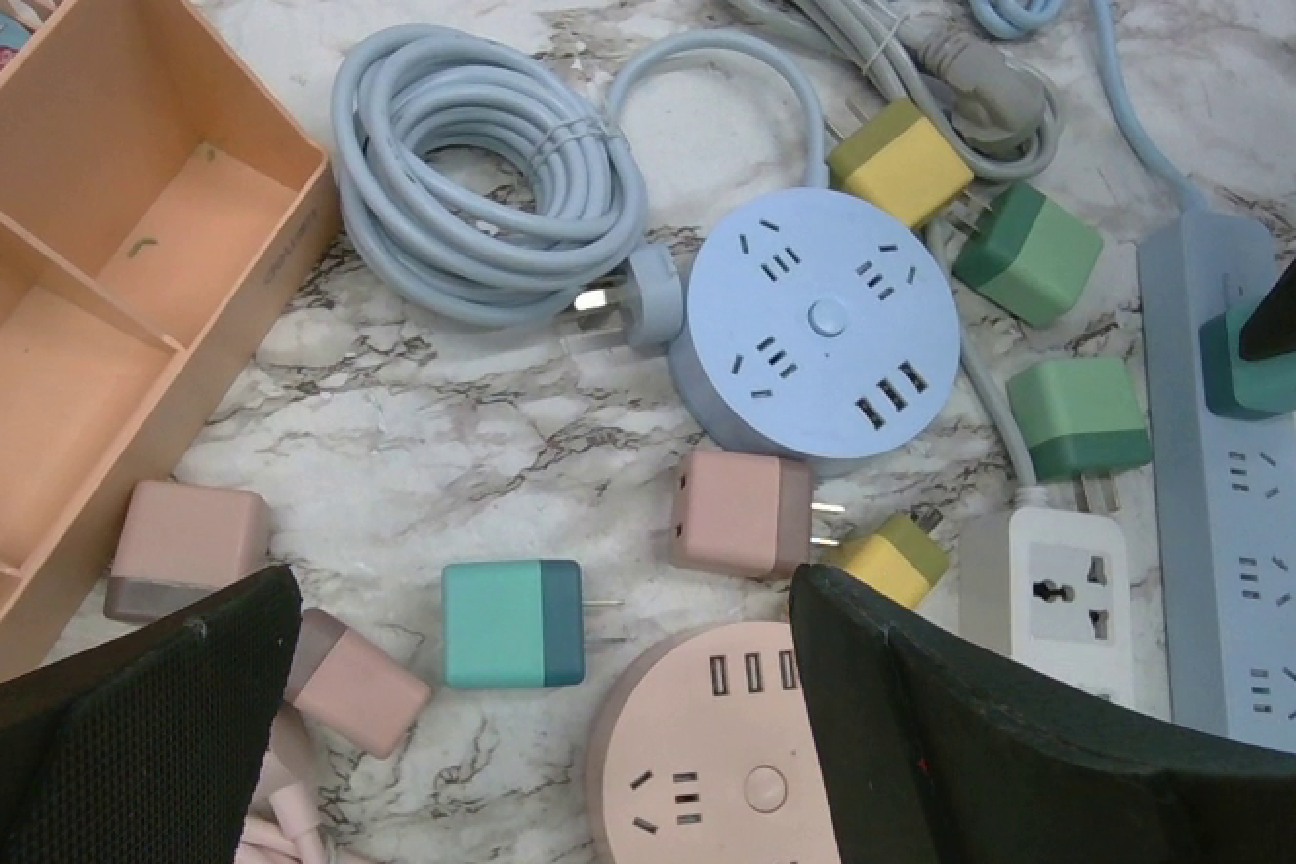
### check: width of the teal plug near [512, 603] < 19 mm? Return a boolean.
false

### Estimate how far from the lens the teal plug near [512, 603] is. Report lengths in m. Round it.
around 0.27 m

